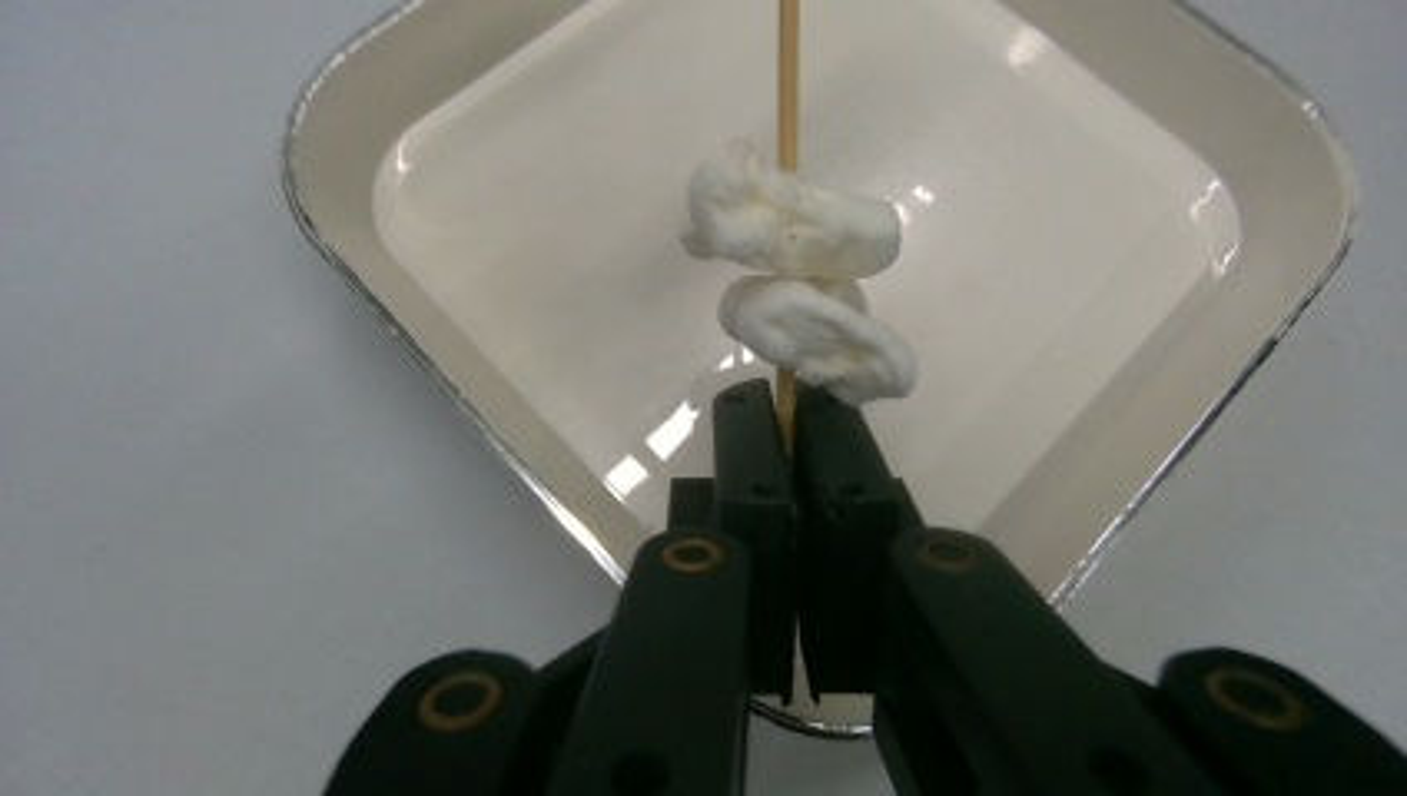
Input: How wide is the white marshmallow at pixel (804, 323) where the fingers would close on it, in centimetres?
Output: Roughly 1.4 cm.
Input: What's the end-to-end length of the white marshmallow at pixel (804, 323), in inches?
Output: Roughly 1.0 in.
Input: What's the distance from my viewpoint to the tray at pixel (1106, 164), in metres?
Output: Roughly 0.146 m.
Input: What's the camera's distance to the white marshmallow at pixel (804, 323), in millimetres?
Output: Roughly 91 mm.
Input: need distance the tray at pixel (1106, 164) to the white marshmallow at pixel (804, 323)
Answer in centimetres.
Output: Roughly 9.7 cm.
